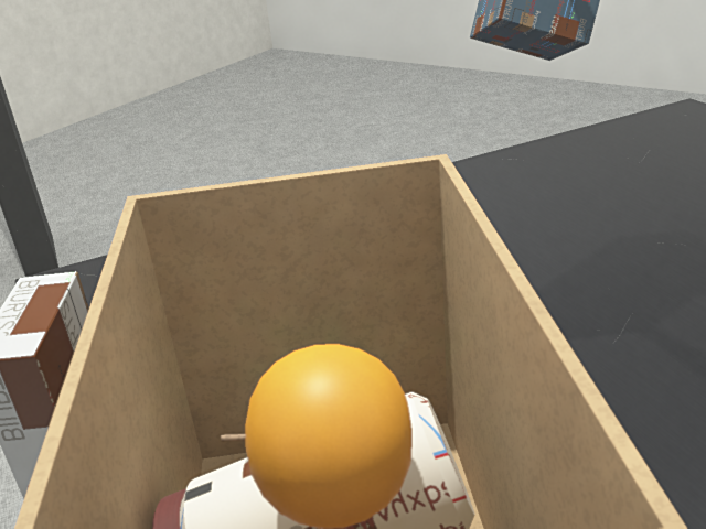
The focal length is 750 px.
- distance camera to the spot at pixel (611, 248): 783 millimeters
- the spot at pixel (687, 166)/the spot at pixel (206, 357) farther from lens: the spot at pixel (687, 166)
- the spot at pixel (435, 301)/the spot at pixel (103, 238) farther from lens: the spot at pixel (103, 238)
